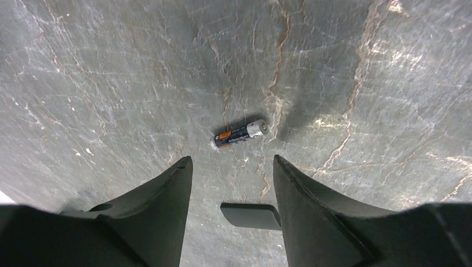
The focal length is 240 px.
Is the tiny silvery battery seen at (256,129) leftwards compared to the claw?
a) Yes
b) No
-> b) No
